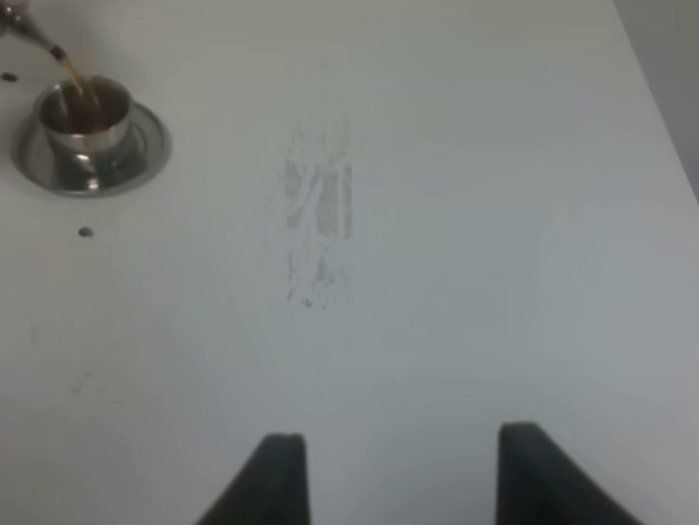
distance from camera to the filling cup at (85, 108)? Answer in millimeters. Use a full sentence. Measured from the camera, the filling cup at (85, 108) is 480 millimeters away.
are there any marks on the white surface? yes, there are some grey scuffed patches and a few dark spots on it.
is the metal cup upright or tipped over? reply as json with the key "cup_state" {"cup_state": "upright"}
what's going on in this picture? a brown liquid is being poured into a small metal cup on a round metal saucer at the top left of a scuffed white table, with two dark gripper fingers at the bottom edge.
